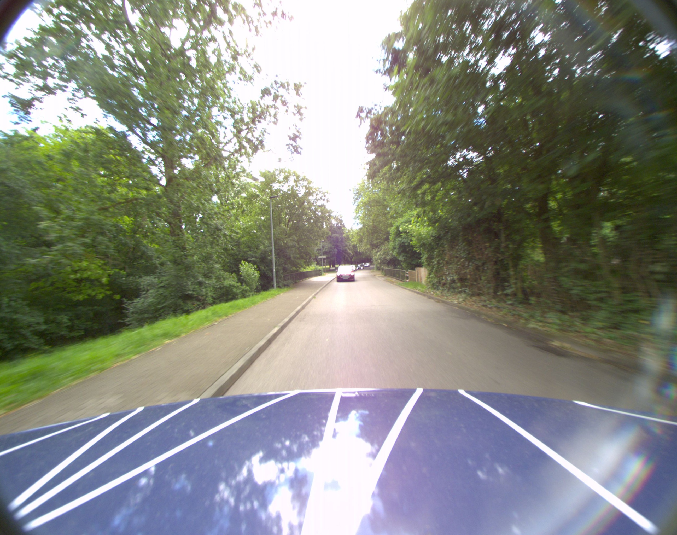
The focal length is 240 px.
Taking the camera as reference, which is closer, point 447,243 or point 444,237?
point 447,243

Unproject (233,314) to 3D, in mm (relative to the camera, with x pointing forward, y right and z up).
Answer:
(8028, -3574, -1498)

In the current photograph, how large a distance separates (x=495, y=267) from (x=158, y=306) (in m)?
14.0

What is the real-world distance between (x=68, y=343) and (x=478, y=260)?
22.5 meters

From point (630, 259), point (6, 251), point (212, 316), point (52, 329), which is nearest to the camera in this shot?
point (630, 259)

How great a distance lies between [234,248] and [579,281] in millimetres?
18399

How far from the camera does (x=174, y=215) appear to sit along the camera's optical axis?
44.5 ft

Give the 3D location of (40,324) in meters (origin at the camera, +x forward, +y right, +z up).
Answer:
(12.47, -15.71, -2.85)

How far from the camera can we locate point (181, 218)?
12471 mm

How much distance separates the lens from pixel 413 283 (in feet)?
51.5

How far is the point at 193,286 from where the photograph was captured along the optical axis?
11655 millimetres

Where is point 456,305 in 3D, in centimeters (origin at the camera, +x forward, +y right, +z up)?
(875, 430, -130)

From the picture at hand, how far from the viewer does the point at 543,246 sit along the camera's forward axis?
21.5 feet

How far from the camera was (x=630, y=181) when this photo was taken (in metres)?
3.79

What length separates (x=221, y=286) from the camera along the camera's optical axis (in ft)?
44.9

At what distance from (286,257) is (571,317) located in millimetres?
16945

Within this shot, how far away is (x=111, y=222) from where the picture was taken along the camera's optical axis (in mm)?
11038

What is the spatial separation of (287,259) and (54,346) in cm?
1451

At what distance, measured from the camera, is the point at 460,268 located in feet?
31.8

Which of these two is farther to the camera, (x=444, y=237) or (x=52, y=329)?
(x=52, y=329)

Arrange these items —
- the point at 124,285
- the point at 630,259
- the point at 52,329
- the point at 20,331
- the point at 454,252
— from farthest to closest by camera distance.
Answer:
the point at 124,285 → the point at 52,329 → the point at 20,331 → the point at 454,252 → the point at 630,259

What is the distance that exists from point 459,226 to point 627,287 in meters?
4.70

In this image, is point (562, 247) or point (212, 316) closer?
point (562, 247)
